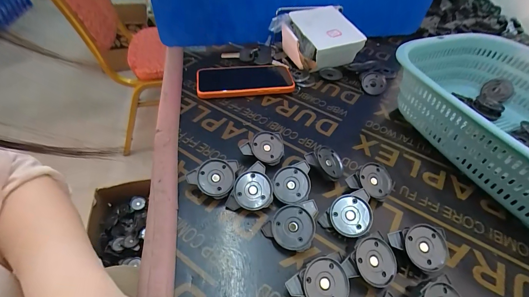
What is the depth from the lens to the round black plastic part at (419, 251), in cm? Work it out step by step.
Opposite edges: (390, 245), (447, 245)
Real size across the view ≈ 5.7 cm
Size in pixels = 447 − 390 = 57 px
Focal length ≈ 260 px
Distance = focal length × real size / size in pixels = 260 × 5.7 / 57 = 26.0 cm
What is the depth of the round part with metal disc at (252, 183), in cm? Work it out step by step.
Opposite edges: (256, 161), (255, 210)
Real size across the view ≈ 5.5 cm
Size in pixels = √((256 − 255)² + (210 − 161)²) = 49 px
Distance = focal length × real size / size in pixels = 260 × 5.5 / 49 = 29.2 cm
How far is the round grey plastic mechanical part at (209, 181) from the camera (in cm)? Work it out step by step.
Opposite edges: (185, 177), (235, 177)
Real size across the view ≈ 5.8 cm
Size in pixels = 235 − 185 = 50 px
Distance = focal length × real size / size in pixels = 260 × 5.8 / 50 = 30.2 cm
